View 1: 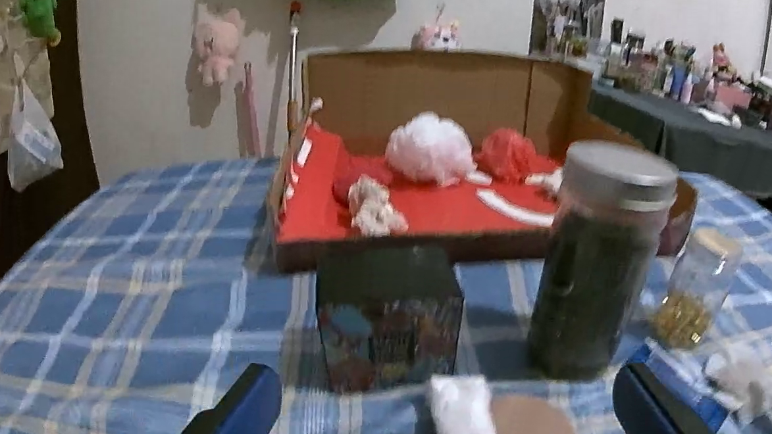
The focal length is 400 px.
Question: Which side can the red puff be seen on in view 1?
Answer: right

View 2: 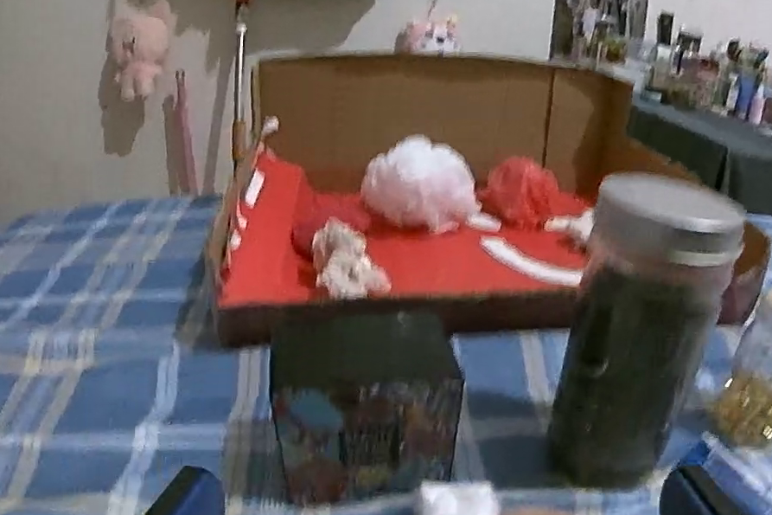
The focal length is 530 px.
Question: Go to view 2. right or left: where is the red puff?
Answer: right

